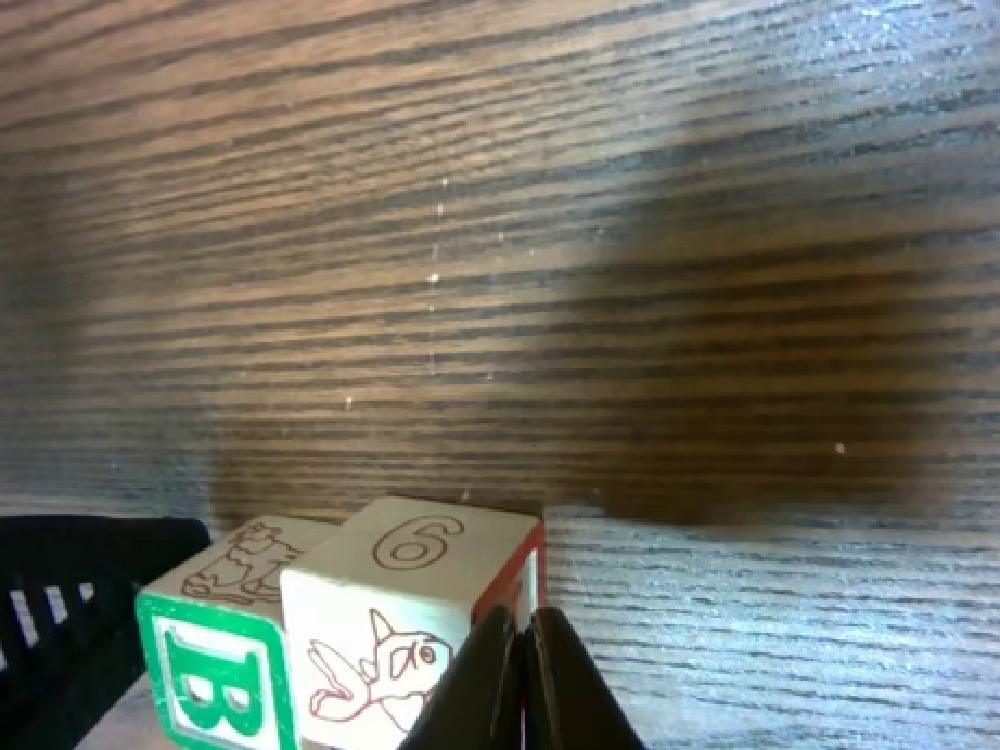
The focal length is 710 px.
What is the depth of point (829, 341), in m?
0.095
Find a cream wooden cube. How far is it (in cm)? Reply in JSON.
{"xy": [426, 562], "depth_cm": 10.2}
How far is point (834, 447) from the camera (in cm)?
9.9
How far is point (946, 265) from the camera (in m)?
0.088
